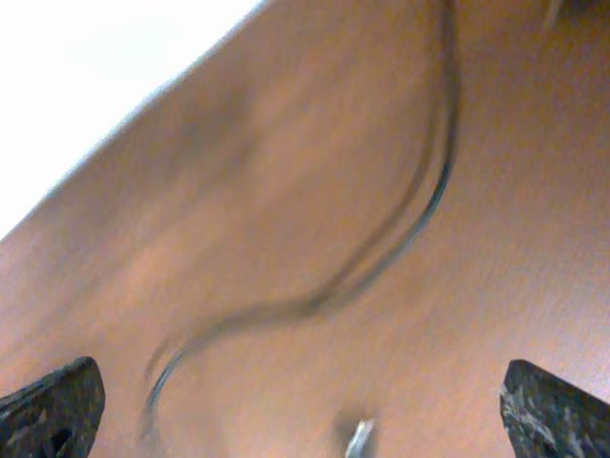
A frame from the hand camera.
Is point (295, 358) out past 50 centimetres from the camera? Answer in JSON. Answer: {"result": false}
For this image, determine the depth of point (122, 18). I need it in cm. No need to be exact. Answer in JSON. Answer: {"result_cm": 29}
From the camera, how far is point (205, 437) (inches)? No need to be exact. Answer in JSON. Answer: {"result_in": 14}
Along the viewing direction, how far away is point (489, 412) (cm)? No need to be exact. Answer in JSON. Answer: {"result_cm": 28}
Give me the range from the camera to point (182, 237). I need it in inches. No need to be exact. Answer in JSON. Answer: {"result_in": 14}
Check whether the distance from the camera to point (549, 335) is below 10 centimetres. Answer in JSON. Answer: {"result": false}
